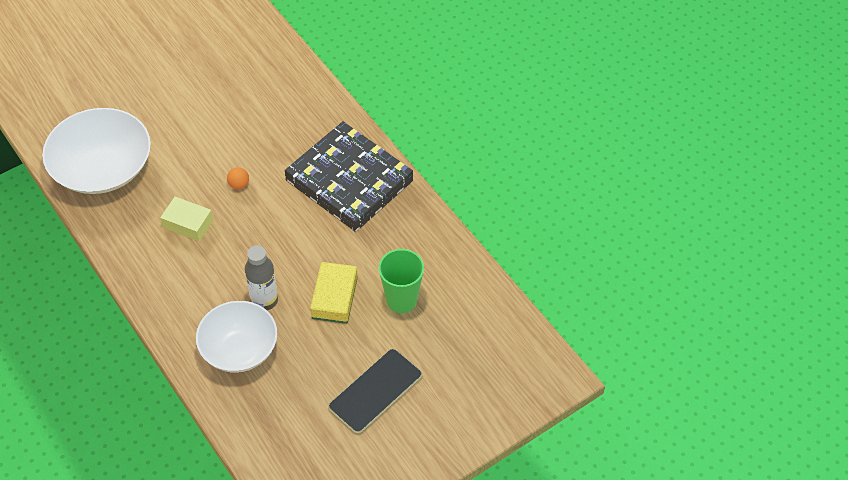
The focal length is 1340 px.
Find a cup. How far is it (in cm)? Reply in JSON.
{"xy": [401, 279], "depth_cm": 227.1}
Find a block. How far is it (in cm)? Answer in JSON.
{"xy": [186, 218], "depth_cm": 233.4}
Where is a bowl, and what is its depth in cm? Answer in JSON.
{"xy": [236, 336], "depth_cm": 222.9}
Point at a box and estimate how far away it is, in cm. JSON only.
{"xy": [349, 176], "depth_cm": 238.6}
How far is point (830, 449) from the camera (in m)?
3.019
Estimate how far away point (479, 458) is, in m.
2.111
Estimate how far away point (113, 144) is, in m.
2.457
